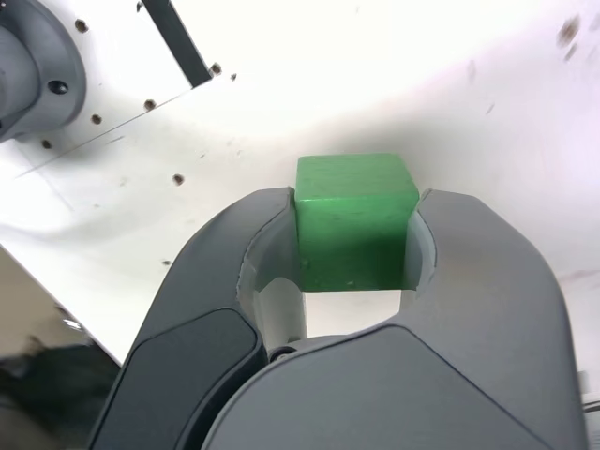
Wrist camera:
> Please tell me the depth of the point at (444, 114) as seen from the camera. [millimetres] Digits only.
286
> whats closer to the camera the point at (49, 271) or the point at (414, 55)
point at (414, 55)
> How far does the camera sit from the point at (101, 149)? [millimetres] Digits only.
323
> So how far away from us is the point at (141, 74) in this picture? [millimetres] Digits only.
287
> What's the distance to the point at (108, 24) from the camera position? [millimetres] Digits only.
270
